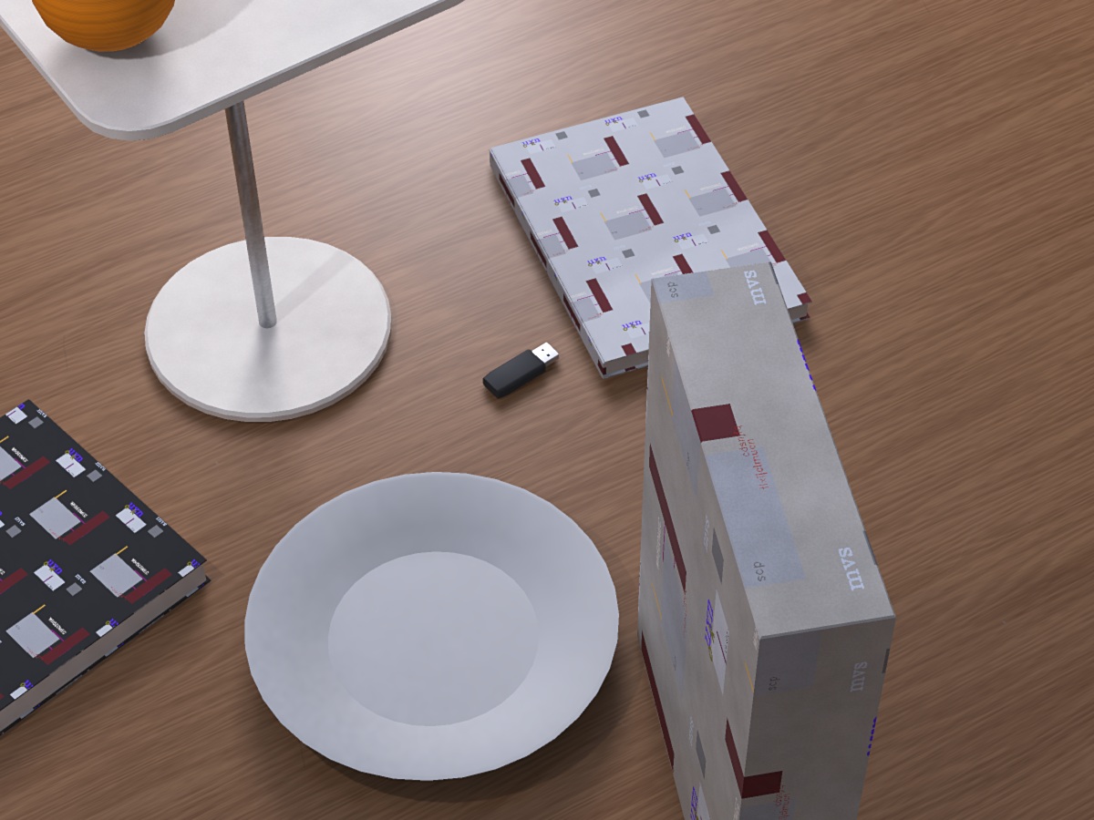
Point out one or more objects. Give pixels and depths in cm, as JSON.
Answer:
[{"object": "plug", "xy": [520, 371], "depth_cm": 129.7}, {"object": "plate", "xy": [431, 626], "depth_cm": 118.4}]

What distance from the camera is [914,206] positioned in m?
1.395

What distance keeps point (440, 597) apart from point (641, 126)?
0.384 metres

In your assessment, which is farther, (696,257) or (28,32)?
(696,257)

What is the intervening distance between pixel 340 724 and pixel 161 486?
20.2 cm

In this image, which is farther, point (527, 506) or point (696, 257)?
point (696, 257)

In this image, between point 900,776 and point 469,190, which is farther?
point 469,190

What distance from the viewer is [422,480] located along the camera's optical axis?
122.8 cm

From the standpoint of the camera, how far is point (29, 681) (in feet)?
3.756

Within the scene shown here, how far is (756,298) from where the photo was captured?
3.158 ft

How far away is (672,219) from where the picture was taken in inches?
53.86

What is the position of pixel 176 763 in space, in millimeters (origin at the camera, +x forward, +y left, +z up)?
(1135, 191, -182)

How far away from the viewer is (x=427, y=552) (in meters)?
1.216

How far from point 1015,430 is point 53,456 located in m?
0.551

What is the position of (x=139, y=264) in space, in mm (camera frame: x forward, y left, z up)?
(1367, 254, 90)

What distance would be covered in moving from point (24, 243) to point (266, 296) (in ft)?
0.606

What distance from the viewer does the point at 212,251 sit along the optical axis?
1363 millimetres

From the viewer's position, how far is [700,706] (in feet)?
3.311
